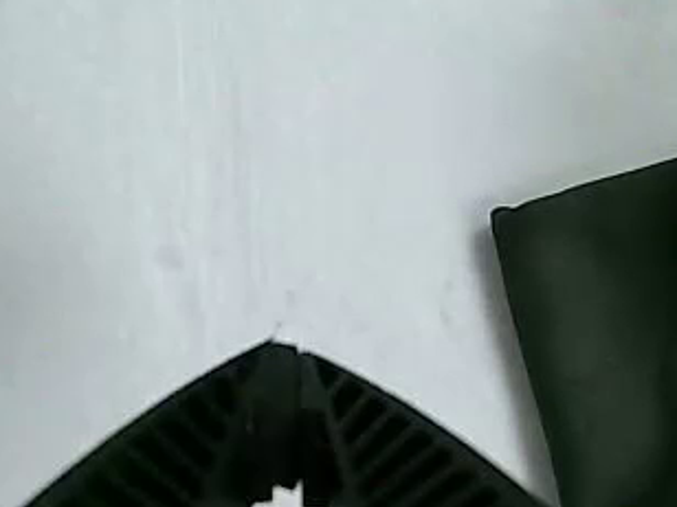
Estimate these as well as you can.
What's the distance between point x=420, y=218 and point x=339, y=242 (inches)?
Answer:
roughly 1in
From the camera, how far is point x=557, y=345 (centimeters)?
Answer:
roughly 27cm
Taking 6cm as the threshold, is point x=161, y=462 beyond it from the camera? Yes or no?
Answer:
yes
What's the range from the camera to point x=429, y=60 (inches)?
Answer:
roughly 12in
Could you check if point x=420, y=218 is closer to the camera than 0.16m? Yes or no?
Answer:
no
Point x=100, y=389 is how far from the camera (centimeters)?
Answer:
roughly 30cm
